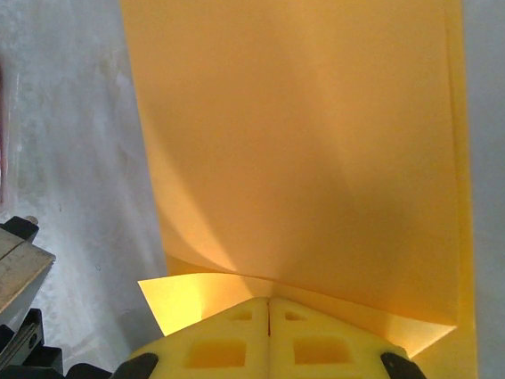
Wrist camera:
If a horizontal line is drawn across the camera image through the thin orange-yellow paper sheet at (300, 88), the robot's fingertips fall below it.
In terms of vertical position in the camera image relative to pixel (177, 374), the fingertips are further up.
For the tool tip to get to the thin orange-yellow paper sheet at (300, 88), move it 7mm to the right, 58mm up and 11mm forward.
